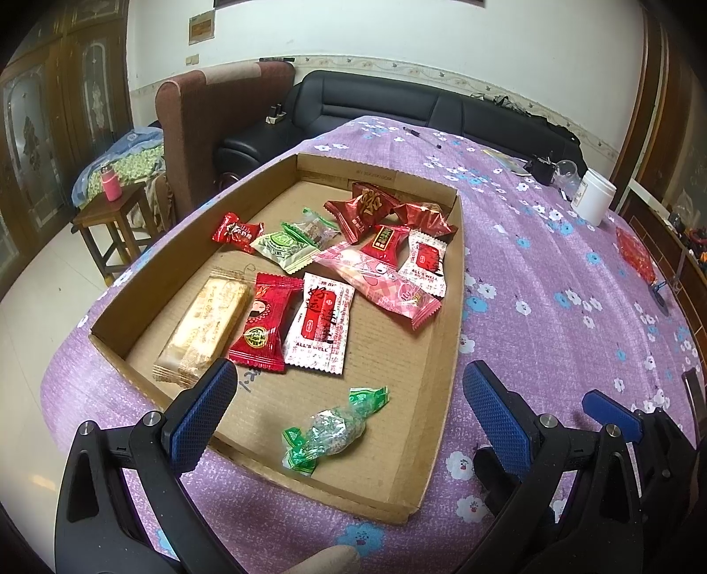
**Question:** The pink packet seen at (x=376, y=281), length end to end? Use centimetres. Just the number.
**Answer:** 9.1

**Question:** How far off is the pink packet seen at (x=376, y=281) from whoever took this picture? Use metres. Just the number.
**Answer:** 0.186

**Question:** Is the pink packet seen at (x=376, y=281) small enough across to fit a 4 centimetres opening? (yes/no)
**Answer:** yes

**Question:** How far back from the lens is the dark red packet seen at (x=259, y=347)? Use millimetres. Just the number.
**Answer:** 149

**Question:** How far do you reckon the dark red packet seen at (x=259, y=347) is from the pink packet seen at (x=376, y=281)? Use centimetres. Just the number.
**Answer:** 8.9

